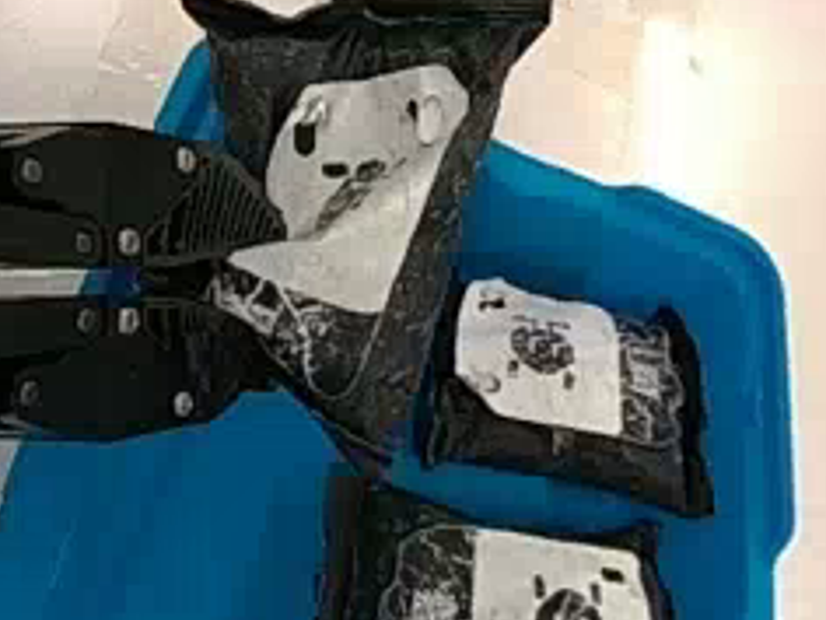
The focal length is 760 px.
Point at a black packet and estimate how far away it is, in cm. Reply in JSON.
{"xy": [470, 611], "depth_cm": 24.7}
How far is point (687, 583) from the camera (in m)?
0.285
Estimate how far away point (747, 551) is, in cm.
27.2
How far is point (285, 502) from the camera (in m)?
0.262
